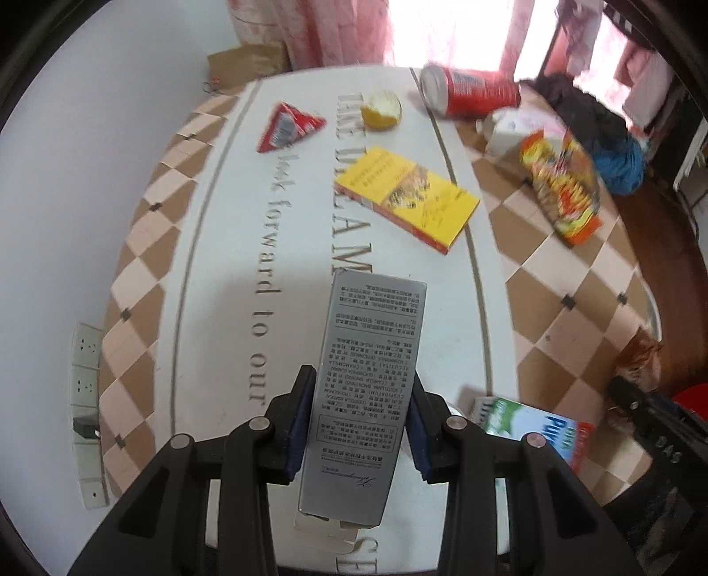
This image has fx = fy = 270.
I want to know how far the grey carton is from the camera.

The depth of the grey carton is 8.9 centimetres.

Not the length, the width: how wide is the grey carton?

The grey carton has a width of 3.4 centimetres.

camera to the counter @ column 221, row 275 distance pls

The distance between the lens and the counter is 18.7 centimetres.

